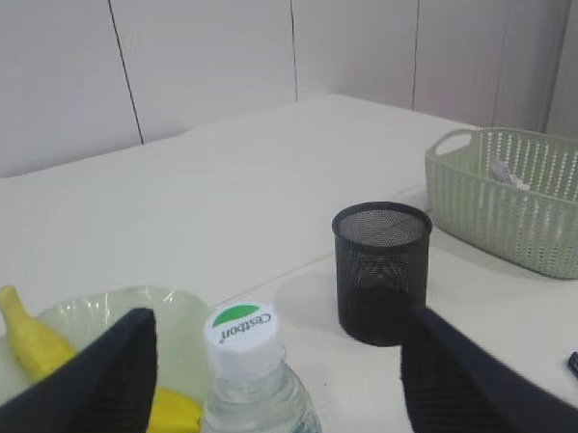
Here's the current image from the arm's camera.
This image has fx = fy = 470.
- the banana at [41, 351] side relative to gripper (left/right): Left.
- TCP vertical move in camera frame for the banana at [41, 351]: Down.
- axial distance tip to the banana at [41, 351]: 21.2 cm.
